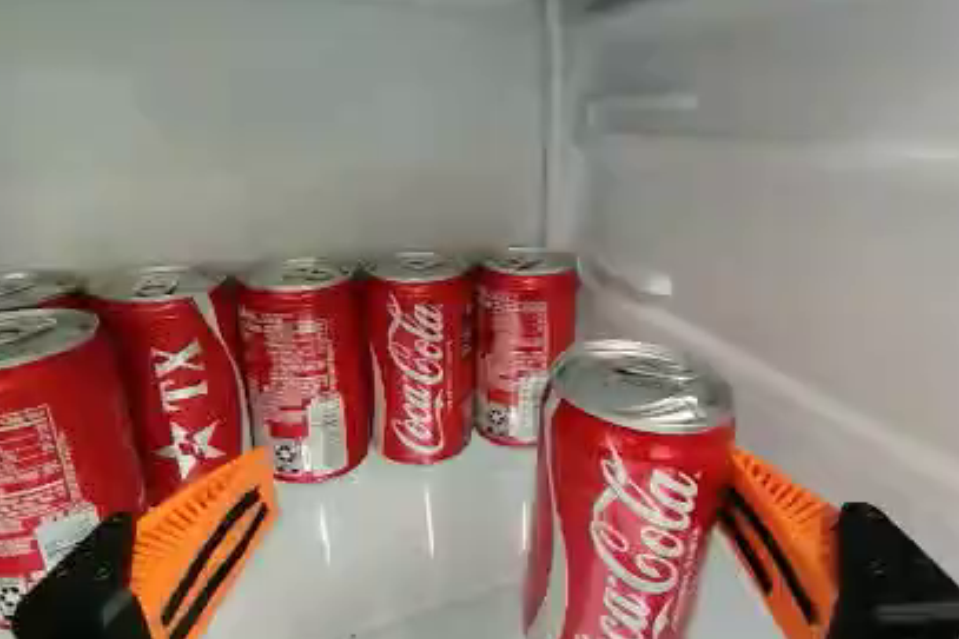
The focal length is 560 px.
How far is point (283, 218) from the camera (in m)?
0.287
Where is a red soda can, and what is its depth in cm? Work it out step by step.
Location: (420, 295)
Endpoints: (372, 359), (473, 356)
Apparent span = √((473 - 372)² + (359 - 356)²) = 101 px
Physical span ≈ 5.1 cm
Distance from the camera = focal length · physical span / apparent span = 560 · 5.1 / 101 = 28.3 cm
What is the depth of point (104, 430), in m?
0.198
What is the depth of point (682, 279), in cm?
26.1
